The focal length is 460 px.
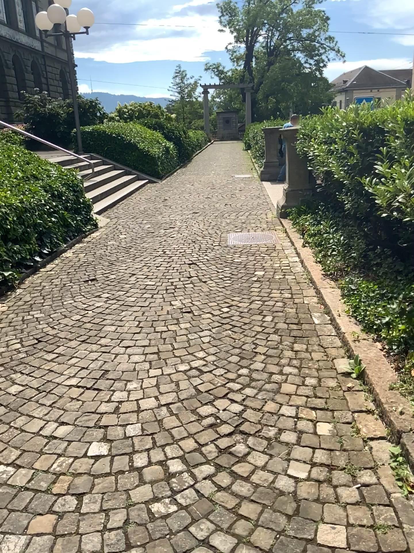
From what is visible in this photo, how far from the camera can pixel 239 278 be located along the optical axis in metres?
4.51

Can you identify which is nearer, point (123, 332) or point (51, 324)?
point (123, 332)

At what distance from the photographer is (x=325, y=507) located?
177 centimetres

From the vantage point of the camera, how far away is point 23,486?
6.39 ft

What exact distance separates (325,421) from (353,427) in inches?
5.4

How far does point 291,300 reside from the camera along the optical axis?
3.92 meters

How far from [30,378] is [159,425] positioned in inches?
39.5

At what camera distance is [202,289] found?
427 cm

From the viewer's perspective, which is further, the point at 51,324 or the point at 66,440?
the point at 51,324

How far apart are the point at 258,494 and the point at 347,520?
35 cm

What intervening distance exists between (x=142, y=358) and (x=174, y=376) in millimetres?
330

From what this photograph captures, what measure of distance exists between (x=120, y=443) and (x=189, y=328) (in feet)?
4.46

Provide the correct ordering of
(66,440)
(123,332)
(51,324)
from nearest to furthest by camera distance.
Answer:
1. (66,440)
2. (123,332)
3. (51,324)

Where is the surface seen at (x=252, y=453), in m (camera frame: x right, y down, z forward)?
(0.21, 0.83, 2.09)

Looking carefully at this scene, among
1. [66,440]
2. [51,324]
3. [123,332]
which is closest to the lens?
[66,440]

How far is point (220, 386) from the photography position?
2.66 meters

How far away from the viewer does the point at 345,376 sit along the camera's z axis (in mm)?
2693

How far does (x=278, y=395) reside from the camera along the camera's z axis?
2549mm

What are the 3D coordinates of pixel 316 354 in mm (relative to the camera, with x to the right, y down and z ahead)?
(721, 545, 2986)

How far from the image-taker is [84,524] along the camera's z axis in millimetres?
1735

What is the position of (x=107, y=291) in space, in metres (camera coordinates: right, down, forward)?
(-0.95, 0.20, 4.42)

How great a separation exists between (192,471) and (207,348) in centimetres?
121
